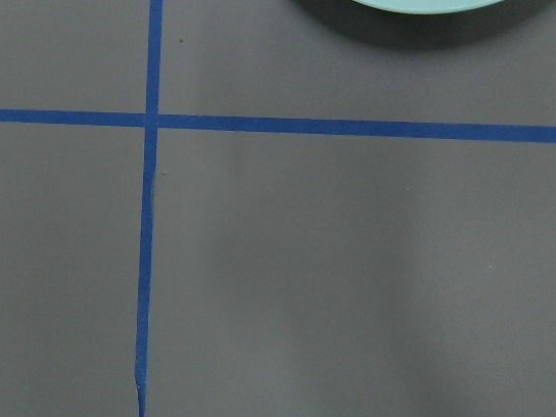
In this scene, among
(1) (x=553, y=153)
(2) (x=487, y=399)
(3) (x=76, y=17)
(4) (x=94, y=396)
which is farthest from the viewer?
(4) (x=94, y=396)

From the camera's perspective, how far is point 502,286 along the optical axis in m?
0.312

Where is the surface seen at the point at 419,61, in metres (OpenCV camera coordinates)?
(0.091, -0.095, 0.306)

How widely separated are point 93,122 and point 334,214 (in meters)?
0.194

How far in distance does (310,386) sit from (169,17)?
284 millimetres

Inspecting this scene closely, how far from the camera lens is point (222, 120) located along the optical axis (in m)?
0.334

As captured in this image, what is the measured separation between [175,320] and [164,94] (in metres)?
0.169

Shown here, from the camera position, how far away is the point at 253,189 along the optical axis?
0.335 metres

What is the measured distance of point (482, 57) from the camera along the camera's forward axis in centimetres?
29.9

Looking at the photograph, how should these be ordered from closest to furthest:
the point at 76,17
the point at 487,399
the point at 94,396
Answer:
the point at 487,399
the point at 76,17
the point at 94,396

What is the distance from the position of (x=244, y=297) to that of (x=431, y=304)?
129 mm

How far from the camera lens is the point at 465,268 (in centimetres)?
31.5

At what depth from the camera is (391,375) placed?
331mm

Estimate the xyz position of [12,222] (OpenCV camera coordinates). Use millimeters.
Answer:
(-215, 11, 374)

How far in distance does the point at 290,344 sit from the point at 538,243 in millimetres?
176

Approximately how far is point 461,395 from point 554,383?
57mm

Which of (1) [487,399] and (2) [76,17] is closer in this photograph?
(1) [487,399]

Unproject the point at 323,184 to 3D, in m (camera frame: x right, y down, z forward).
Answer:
(0.031, -0.017, 0.326)

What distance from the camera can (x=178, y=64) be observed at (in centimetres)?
33.6

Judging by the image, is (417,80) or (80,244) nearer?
(417,80)

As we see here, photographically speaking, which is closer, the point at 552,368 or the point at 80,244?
the point at 552,368

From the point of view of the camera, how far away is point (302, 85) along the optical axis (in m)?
0.321

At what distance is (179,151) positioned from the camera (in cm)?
34.2
